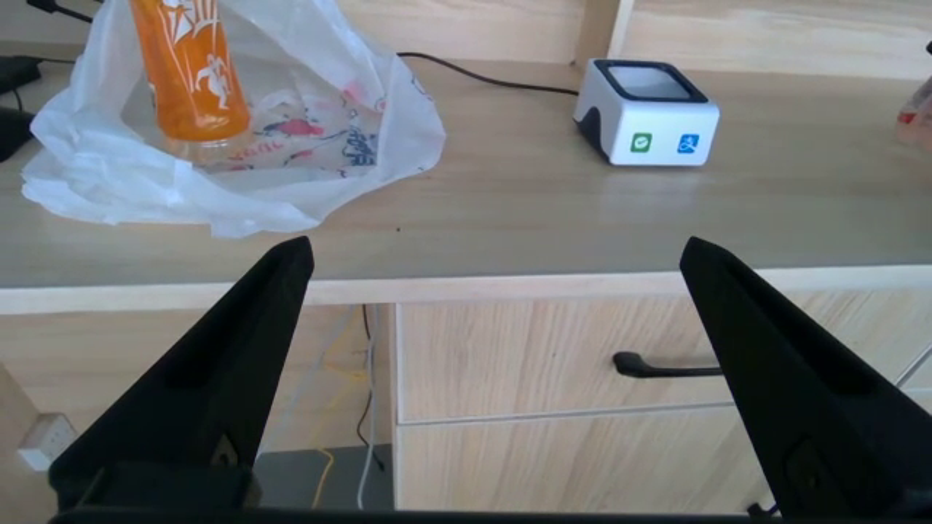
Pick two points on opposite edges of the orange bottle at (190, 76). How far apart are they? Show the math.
Actual size ~ 6.0 cm
Edges: (152, 85), (233, 67)
Size in pixels = sqrt((233 - 152)**2 + (85 - 67)**2) = 83 px
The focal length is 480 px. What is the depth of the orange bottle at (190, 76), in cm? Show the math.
Distance from the camera = focal length * actual size / size in pixels = 480 * 6.0 / 83 = 34.7 cm
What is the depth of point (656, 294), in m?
0.32
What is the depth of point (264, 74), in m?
0.50
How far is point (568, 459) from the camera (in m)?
0.44
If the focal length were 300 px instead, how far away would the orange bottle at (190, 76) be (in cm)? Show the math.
Distance from the camera = focal length * actual size / size in pixels = 300 * 6.0 / 83 = 21.7 cm
